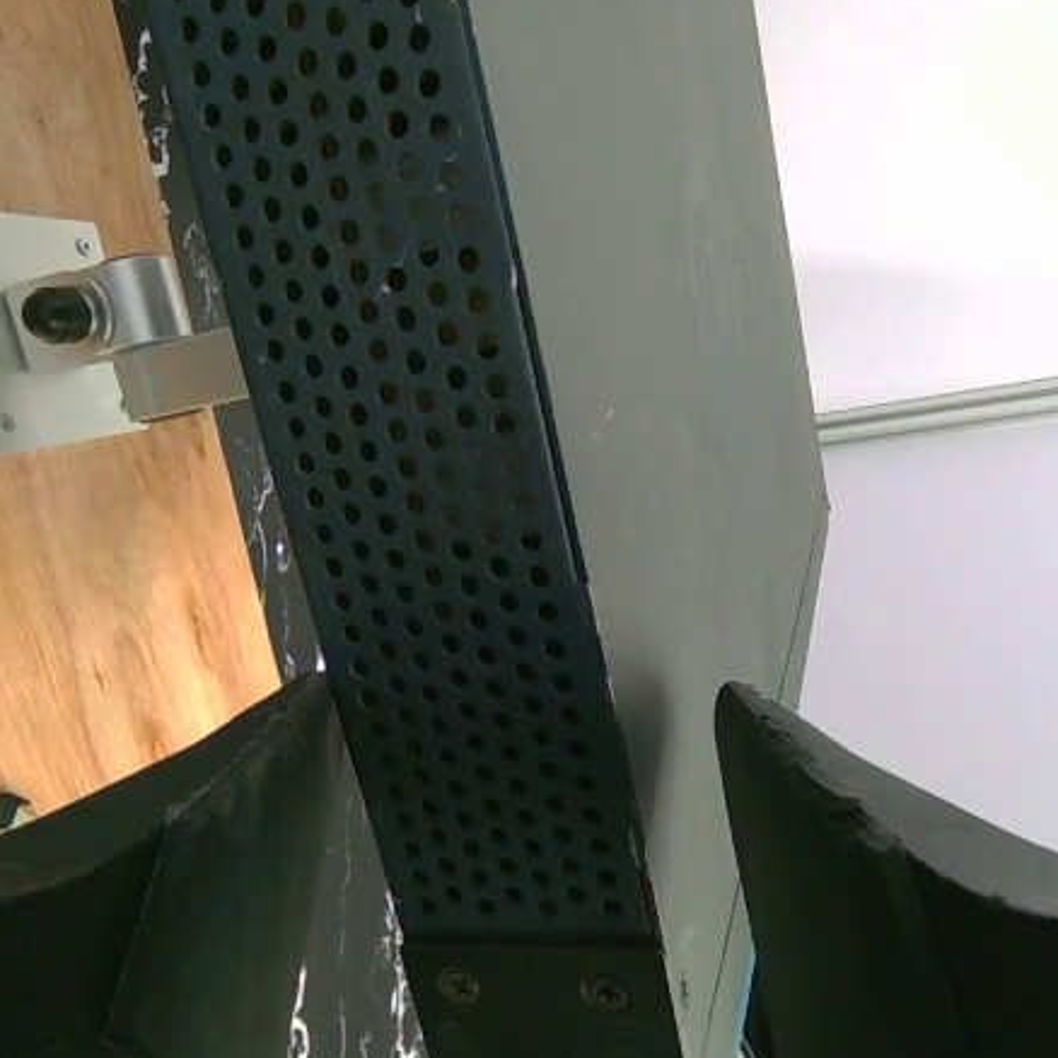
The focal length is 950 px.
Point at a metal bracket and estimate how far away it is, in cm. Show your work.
Position in the image: (73, 349)
Edges: (52, 219), (118, 434)
Apparent size = sqrt((118 - 52)^2 + (434 - 219)^2) = 225 px
Real size ≈ 9.9 cm
Depth = focal length * real size / apparent size = 950 * 9.9 / 225 = 41.8 cm
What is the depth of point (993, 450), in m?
0.96
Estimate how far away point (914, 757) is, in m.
0.91
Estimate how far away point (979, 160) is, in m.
0.86
